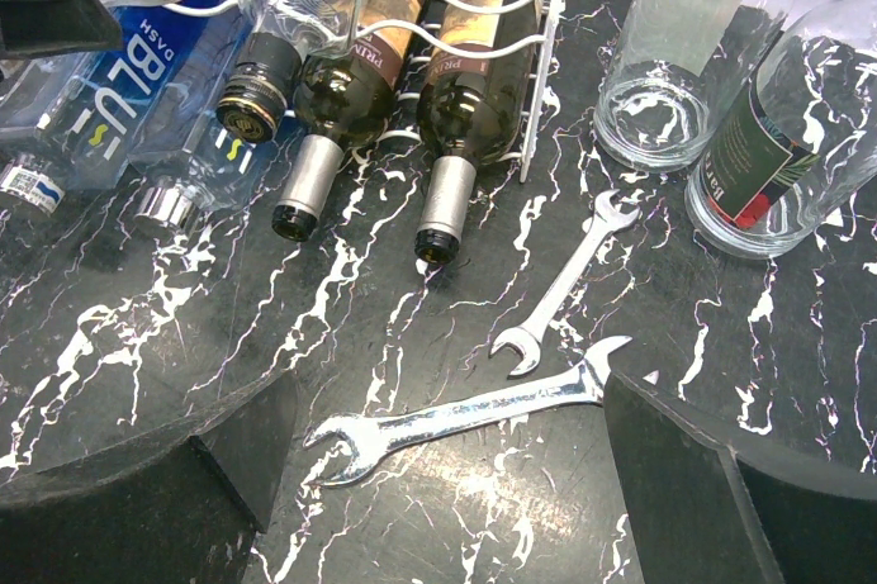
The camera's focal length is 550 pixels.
Looking at this wrist camera image, in which direction, left or right, would the ribbed black cap @ (x=252, y=104) have to be shifted to sit in line with the gripper? right
Would the wine bottle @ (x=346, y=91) be too far for the gripper if its fingertips can move just 20 cm? yes
